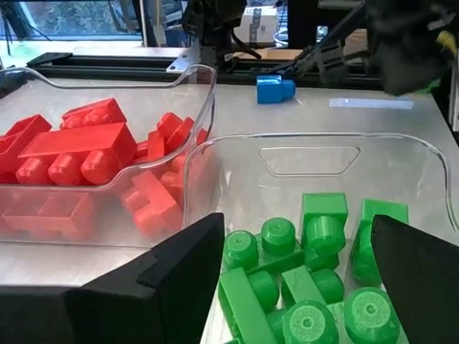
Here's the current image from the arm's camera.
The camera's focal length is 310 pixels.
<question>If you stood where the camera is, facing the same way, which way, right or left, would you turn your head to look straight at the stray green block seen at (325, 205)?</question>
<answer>right</answer>
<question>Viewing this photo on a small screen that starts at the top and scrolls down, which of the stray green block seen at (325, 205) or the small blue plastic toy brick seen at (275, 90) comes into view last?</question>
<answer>the stray green block</answer>
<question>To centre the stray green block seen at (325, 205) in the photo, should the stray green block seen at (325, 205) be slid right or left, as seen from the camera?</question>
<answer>left</answer>
